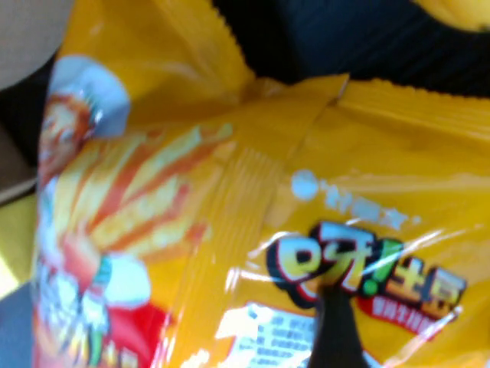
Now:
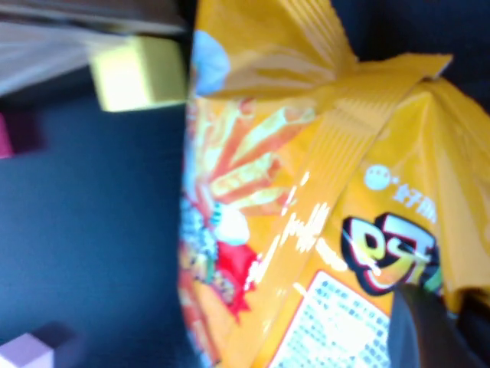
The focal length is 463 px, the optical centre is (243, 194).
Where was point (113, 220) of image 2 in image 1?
out of view
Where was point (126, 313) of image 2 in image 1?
out of view
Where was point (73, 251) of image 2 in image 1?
out of view
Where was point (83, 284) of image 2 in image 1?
out of view
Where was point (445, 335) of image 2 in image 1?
on the gripper
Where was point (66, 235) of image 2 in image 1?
out of view
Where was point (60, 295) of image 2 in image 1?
out of view
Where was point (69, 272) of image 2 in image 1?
out of view
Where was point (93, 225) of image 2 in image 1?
out of view
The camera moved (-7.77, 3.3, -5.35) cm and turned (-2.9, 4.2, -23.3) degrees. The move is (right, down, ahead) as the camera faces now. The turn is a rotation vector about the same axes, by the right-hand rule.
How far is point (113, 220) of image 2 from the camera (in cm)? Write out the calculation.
Match in image 1: out of view, so can't triangulate
Depth by eye ≈ 34.5 cm
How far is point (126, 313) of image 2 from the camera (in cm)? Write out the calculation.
Match in image 1: out of view, so can't triangulate
Depth by eye ≈ 35.7 cm
